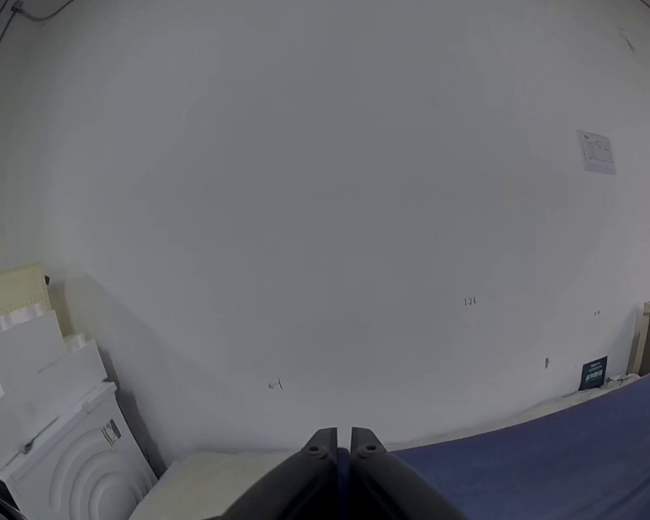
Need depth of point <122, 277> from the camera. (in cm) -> 85.5
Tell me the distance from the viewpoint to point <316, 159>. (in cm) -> 78.9
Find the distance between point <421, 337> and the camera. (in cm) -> 80.9
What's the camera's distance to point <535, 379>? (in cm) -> 79.4
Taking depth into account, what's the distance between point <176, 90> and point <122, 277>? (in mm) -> 667
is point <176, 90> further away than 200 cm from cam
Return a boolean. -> False
